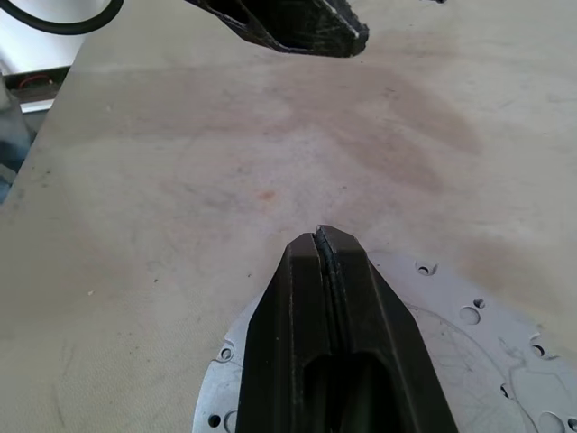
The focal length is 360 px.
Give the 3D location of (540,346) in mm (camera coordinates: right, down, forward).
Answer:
(66, 34, 91)

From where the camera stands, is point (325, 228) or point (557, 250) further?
point (557, 250)

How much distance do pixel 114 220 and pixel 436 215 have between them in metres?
0.153

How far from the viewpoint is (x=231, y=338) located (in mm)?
108

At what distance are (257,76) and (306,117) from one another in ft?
0.183

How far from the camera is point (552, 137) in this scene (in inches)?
7.08

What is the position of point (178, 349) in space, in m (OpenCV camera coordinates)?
(-0.039, 0.050, 0.132)

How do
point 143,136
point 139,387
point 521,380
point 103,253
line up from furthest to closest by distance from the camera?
point 143,136
point 103,253
point 139,387
point 521,380

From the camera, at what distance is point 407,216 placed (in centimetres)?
16.1

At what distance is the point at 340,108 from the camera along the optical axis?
8.17 inches

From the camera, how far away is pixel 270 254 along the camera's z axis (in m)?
0.154

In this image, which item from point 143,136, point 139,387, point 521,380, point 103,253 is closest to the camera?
point 521,380

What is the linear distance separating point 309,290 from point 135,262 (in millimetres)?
115

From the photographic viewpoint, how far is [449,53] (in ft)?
0.748

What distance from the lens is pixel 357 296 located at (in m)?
0.066

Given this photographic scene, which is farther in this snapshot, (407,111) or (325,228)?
(407,111)

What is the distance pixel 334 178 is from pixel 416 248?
5.3cm

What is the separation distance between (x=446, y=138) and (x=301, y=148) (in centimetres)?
7.6

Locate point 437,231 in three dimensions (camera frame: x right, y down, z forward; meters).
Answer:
(0.067, 0.007, 0.154)

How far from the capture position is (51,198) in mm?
188

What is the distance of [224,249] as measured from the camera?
0.158 meters

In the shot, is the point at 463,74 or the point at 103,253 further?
the point at 463,74

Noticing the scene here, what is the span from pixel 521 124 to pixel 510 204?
0.057 meters
